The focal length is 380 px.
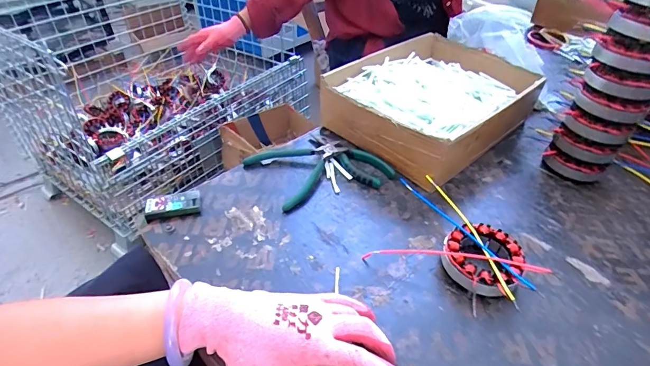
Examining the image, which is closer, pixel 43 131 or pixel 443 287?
pixel 443 287

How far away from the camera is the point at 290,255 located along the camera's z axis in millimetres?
452

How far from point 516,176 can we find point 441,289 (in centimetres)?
26.0

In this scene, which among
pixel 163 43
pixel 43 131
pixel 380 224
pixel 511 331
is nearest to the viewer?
pixel 511 331

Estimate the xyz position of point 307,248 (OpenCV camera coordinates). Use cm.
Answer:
(-2.1, 7.8, 46.1)

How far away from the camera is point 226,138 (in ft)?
3.733

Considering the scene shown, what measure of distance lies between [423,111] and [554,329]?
31.6 centimetres

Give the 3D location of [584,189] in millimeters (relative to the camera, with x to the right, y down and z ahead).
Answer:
(387, 9, 572)

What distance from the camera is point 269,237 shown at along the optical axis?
471 millimetres

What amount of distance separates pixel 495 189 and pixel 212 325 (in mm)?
441

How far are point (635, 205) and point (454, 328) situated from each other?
0.368 metres

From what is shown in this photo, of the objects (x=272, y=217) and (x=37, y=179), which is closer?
(x=272, y=217)

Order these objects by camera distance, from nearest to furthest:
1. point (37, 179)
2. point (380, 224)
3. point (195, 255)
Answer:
1. point (195, 255)
2. point (380, 224)
3. point (37, 179)

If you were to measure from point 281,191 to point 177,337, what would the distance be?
27.1cm

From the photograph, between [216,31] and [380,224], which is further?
[216,31]

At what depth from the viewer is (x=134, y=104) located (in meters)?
1.407

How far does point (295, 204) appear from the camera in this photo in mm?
519

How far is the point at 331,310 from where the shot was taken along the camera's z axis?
1.082ft

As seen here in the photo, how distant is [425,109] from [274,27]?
690 mm

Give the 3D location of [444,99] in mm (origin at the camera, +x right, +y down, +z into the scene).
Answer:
(191, -134, 616)

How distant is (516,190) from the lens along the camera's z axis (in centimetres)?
56.1

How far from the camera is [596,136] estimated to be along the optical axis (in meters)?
0.538

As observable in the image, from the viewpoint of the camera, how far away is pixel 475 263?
1.365 feet
